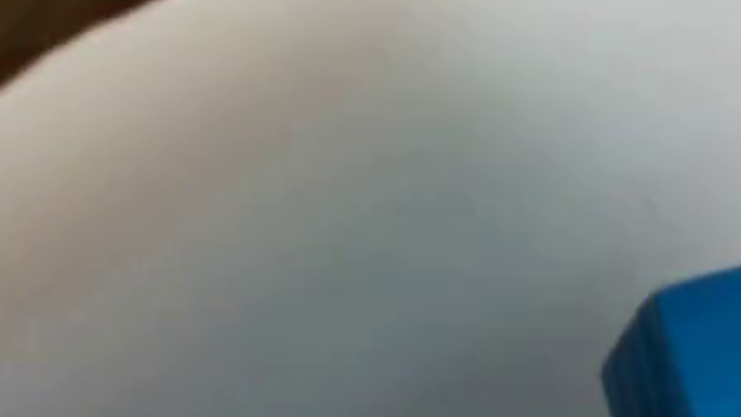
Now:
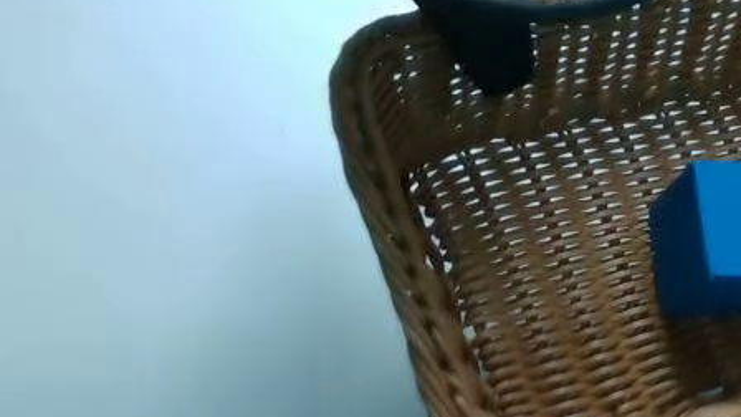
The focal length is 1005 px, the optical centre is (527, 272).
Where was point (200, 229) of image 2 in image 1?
out of view
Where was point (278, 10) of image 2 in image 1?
out of view
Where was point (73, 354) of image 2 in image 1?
out of view
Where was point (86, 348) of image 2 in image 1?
out of view
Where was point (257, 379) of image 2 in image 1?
out of view
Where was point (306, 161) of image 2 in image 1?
out of view
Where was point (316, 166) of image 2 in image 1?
out of view
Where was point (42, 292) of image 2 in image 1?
out of view
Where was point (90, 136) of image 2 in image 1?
out of view
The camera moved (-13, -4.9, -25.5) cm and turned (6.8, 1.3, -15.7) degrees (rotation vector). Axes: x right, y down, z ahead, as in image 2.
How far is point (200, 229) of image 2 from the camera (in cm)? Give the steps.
Match in image 1: out of view, so can't triangulate
Estimated depth ≈ 47.7 cm
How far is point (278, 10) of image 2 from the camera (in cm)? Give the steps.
Match in image 1: out of view, so can't triangulate
Estimated depth ≈ 52.7 cm
